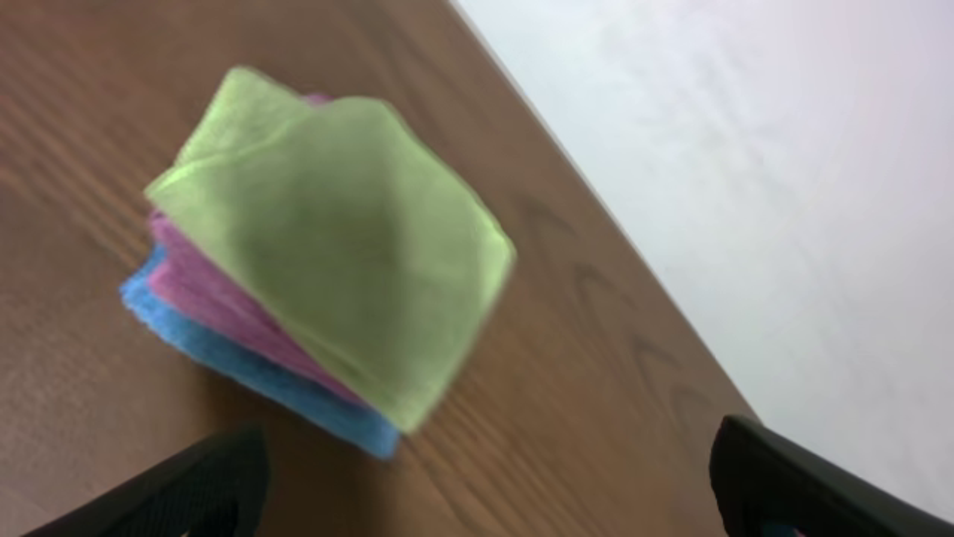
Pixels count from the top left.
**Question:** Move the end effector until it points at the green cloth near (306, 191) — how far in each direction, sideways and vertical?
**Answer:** Needs 0.076 metres to the left and 0.010 metres up to point at the green cloth.

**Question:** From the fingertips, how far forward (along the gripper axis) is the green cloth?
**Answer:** 0.134 metres along the approach axis.

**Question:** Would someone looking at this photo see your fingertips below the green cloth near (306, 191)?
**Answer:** Yes.

